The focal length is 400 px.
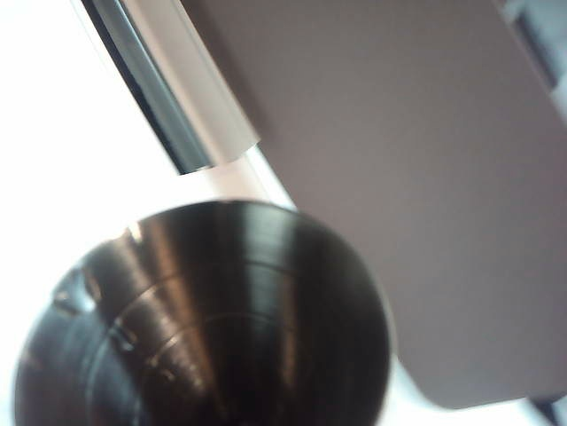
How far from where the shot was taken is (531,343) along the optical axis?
427 mm

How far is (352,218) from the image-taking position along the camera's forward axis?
493mm

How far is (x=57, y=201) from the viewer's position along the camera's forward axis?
334 mm

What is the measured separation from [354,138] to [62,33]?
12.78 inches

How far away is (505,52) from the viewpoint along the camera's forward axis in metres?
0.361

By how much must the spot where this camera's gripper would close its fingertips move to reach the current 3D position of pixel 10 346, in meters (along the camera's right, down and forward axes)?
(-0.175, 0.052, 0.171)

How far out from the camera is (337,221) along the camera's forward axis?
0.506 m

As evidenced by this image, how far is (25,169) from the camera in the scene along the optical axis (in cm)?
32.7

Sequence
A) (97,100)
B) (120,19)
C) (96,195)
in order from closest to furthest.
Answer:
(96,195)
(97,100)
(120,19)

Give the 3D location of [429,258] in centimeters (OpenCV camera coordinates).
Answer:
(15.9, 5.3, 45.7)

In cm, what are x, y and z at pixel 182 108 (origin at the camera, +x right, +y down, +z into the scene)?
(-13.3, -12.8, 50.4)

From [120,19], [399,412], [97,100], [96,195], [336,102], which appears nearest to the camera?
[96,195]

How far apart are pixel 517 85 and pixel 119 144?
0.381 metres

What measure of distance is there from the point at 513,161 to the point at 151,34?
0.448 m

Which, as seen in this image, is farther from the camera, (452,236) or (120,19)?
(120,19)

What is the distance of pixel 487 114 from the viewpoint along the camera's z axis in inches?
15.03

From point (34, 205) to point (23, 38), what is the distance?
17.1 centimetres

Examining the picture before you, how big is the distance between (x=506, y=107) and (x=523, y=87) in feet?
0.069

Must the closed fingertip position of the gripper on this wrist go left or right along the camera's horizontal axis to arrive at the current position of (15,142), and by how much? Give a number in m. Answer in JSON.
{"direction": "left", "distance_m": 0.214}

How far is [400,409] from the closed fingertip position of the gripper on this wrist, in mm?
516

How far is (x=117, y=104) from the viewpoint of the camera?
1.405 ft

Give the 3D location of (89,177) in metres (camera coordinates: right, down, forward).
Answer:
(-0.180, -0.031, 0.366)

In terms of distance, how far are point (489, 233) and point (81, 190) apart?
0.393 meters

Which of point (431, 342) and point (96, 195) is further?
point (431, 342)

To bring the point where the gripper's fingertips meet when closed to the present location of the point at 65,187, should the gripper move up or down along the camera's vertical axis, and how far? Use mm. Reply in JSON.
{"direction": "up", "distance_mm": 58}

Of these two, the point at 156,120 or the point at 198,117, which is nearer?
the point at 156,120

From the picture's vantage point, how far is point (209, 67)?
0.497 meters
